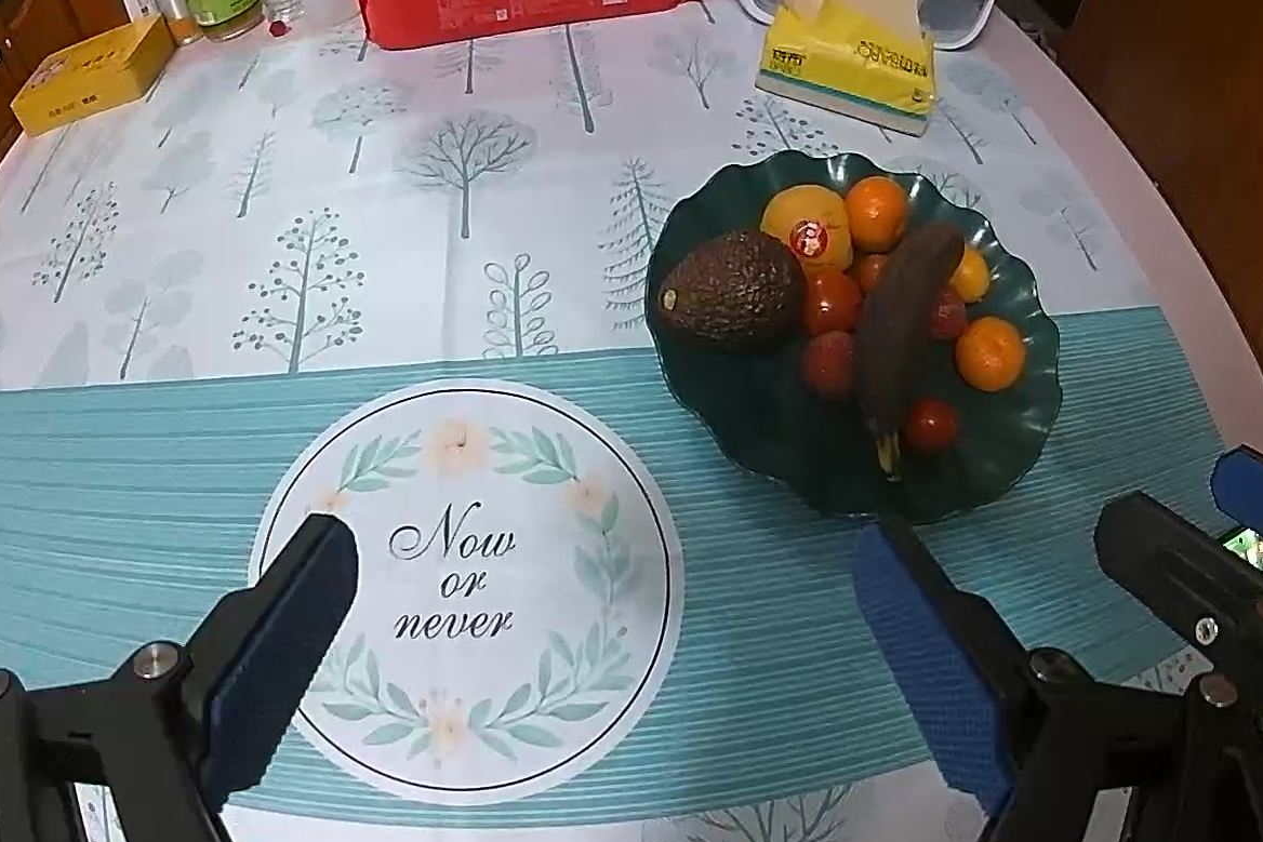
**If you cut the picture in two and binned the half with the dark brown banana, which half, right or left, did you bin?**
right

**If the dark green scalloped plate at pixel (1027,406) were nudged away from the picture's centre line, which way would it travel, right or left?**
right

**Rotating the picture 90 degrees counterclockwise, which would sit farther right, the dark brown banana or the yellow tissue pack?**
the dark brown banana

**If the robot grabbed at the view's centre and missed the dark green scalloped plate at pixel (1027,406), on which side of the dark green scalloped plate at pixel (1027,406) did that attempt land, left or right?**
left

